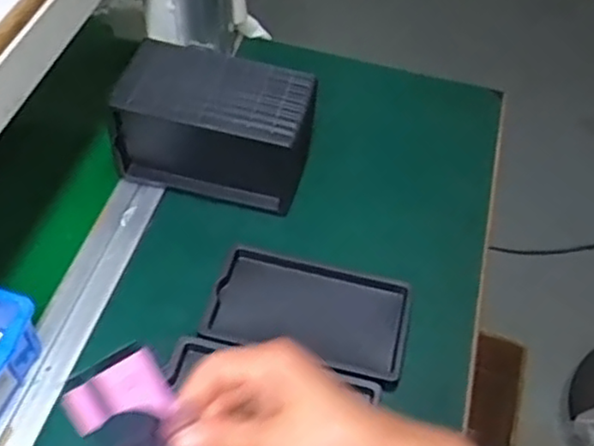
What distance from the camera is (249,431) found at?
36.4cm

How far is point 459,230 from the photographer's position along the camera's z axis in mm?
1018

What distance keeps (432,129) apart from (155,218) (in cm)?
41.1

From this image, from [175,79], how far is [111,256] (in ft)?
0.53

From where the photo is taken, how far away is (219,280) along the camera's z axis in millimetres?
567

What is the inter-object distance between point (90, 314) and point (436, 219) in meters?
0.61

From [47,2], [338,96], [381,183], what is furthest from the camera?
[381,183]

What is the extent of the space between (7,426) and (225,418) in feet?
0.67

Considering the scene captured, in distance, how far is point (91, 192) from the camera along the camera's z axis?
616 millimetres

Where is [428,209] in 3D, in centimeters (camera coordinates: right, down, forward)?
(19.7, -2.0, 101.6)

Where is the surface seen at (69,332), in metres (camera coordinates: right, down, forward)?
(-0.179, 0.086, 0.543)

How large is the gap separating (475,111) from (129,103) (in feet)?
1.36

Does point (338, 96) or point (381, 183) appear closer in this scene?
point (338, 96)

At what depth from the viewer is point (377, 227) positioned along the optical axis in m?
1.09

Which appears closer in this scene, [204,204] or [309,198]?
[204,204]

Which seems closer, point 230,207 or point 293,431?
point 293,431

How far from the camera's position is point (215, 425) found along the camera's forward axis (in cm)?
37.3

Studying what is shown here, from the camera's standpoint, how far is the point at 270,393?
1.214 feet

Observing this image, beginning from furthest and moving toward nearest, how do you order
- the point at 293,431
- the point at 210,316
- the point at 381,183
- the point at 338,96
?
the point at 381,183, the point at 338,96, the point at 210,316, the point at 293,431

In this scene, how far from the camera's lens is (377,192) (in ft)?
3.40

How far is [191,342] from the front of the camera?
0.52 meters

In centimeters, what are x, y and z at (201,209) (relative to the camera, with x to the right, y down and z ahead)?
(-8.6, -1.2, 61.6)

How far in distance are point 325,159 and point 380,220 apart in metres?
0.14
